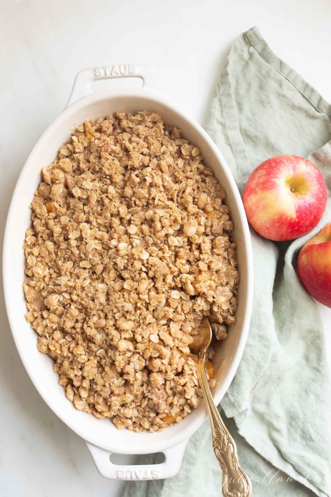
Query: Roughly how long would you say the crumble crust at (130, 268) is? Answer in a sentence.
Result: In real life, the crumble crust at (130, 268) is about 10.7 inches long.
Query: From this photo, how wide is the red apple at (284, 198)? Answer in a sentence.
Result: A grasp on the red apple at (284, 198) requires a jaw opening of about 3.0 inches.
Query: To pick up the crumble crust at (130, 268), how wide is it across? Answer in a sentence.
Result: Side to side, the width of the crumble crust at (130, 268) is about 7.2 inches.
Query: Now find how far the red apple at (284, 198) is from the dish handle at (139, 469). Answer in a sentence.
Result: The distance of the dish handle at (139, 469) from the red apple at (284, 198) is about 10.5 inches.
